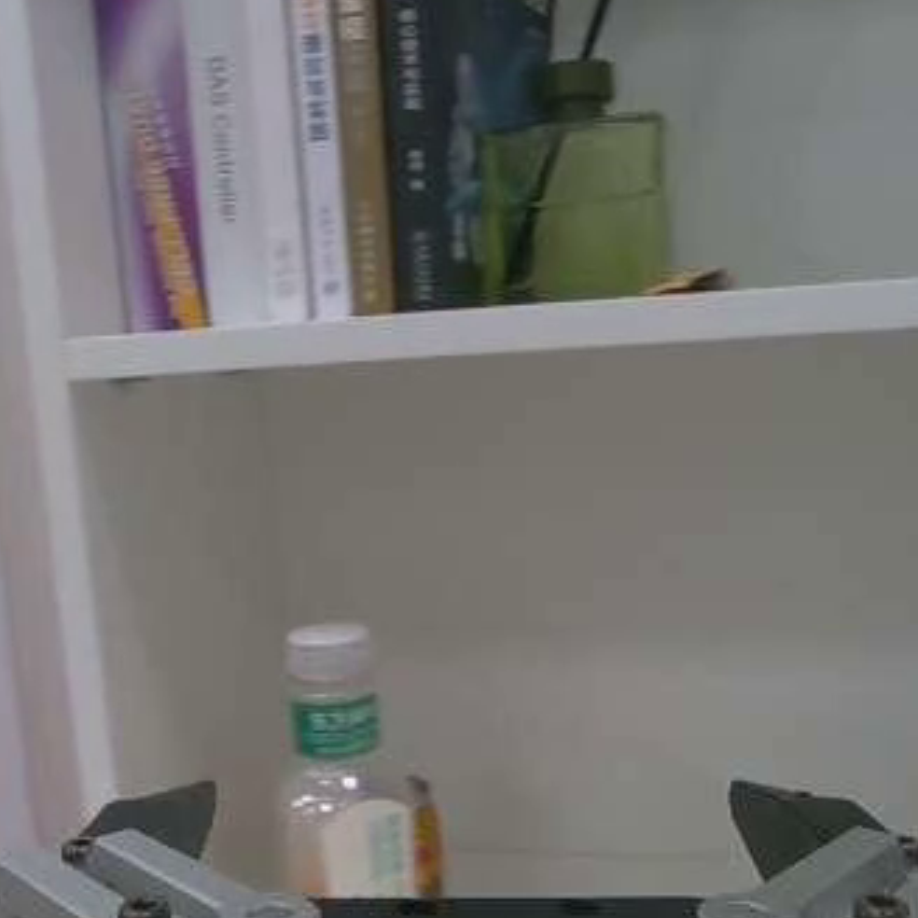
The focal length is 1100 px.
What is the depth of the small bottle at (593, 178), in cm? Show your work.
True size ≈ 8.5 cm
Edges: (486, 184), (662, 175)
Apparent size = √((662 − 486)² + (184 − 175)²) = 176 px
Depth = focal length × true size ÷ apparent size = 1100 × 8.5 ÷ 176 = 53.1 cm
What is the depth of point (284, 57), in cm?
48.9
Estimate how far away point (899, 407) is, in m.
0.633
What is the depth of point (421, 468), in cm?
70.3
